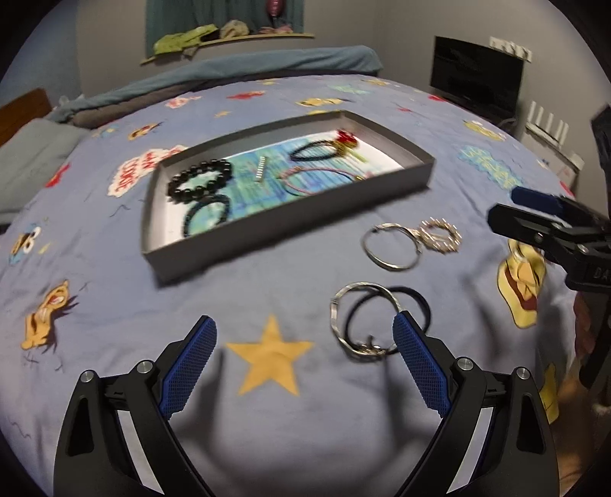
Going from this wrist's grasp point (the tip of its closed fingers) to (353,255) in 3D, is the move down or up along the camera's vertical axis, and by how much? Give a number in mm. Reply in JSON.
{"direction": "up", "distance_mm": 33}

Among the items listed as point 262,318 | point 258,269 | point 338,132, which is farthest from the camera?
point 338,132

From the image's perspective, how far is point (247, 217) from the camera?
0.163 m

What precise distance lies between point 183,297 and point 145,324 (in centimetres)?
3.7

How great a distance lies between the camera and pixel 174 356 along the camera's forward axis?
0.248ft

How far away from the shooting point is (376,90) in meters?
0.651

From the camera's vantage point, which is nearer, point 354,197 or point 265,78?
point 354,197

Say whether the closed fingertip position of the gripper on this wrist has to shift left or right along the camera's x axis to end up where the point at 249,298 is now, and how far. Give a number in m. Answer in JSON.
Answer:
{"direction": "left", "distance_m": 0.037}

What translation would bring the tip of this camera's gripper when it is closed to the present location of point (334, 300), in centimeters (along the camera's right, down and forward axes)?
(1.9, -0.4, 1.9)

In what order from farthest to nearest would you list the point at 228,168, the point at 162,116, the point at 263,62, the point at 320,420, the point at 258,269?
the point at 263,62 → the point at 162,116 → the point at 228,168 → the point at 258,269 → the point at 320,420

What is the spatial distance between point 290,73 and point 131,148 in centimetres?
86.9

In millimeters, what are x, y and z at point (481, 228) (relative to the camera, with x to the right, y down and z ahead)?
(175, -24, 186)

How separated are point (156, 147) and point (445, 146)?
1.782 ft

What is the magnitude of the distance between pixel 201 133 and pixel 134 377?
1.491 feet

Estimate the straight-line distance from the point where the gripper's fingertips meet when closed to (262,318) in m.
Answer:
0.031

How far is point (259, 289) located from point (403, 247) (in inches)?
4.54

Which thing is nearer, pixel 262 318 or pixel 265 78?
pixel 262 318

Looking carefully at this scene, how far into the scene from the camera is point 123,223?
21.8cm

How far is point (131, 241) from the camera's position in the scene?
199mm

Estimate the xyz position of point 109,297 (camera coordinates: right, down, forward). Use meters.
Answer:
(-0.175, 0.040, 0.154)

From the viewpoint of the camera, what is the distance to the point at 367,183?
191 millimetres

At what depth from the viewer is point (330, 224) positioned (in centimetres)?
19.7

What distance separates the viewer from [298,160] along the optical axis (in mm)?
280

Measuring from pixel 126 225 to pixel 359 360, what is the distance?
273mm

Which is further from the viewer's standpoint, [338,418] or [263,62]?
[263,62]

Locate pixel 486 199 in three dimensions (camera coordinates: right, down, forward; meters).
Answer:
(0.224, -0.066, 0.223)

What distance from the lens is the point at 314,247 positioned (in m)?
0.181
